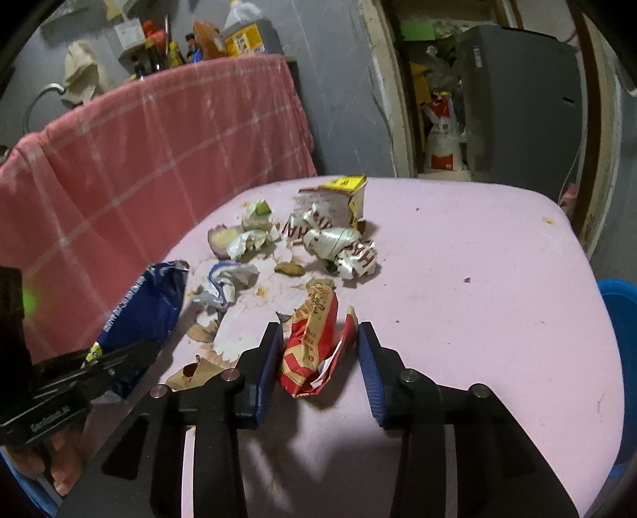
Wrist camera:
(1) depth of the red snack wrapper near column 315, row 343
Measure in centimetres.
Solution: 9.5 centimetres
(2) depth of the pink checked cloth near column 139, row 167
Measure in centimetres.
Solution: 23.9 centimetres
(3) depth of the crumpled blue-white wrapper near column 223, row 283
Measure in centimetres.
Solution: 16.9 centimetres
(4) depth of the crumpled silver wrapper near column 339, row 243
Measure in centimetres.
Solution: 16.4 centimetres
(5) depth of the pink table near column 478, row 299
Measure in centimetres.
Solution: 12.4 centimetres
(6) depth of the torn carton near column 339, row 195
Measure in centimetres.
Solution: 18.3 centimetres
